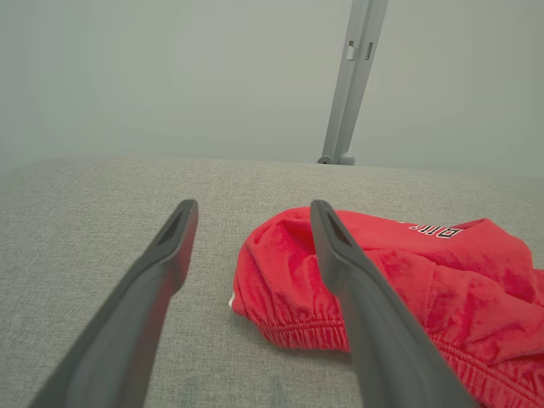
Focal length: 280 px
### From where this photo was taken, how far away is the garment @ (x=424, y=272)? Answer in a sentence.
Seen from the camera, the garment @ (x=424, y=272) lies at a depth of 17.2 cm.

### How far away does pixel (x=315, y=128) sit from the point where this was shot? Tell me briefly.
The image puts pixel (x=315, y=128) at a depth of 67.9 cm.

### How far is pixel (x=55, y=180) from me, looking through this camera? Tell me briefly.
Pixel (x=55, y=180) lies at roughly 32.5 cm from the camera.

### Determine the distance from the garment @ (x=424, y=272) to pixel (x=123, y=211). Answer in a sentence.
The actual distance between the garment @ (x=424, y=272) and pixel (x=123, y=211) is close to 26.7 cm.

